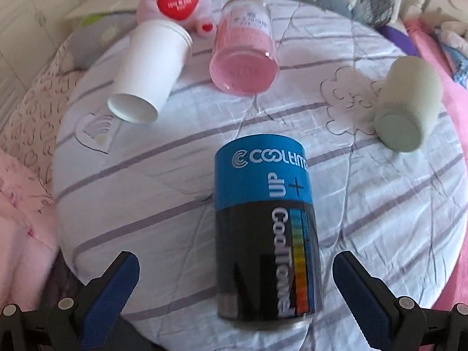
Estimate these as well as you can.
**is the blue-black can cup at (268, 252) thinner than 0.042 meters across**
No

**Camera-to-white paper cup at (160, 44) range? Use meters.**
Around 0.184 meters.

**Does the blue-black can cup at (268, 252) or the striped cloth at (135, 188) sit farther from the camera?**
The striped cloth, it's more distant.

